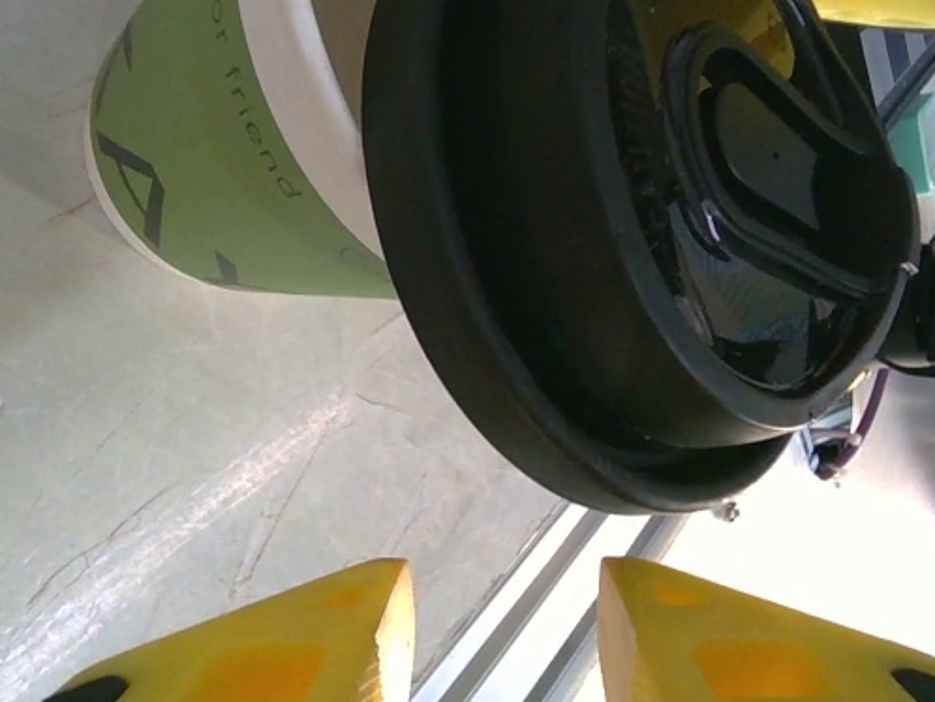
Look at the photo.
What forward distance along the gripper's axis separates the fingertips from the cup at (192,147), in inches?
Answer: 1.5 inches along the approach axis.
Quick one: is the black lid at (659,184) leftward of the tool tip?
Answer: No
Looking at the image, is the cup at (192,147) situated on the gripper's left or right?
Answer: Left, judging by the image.
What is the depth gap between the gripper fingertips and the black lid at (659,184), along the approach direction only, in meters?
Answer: About 0.008 meters, forward only.
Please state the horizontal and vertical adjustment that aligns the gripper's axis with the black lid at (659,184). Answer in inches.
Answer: Shift 0.6 inches right and 2.0 inches up.
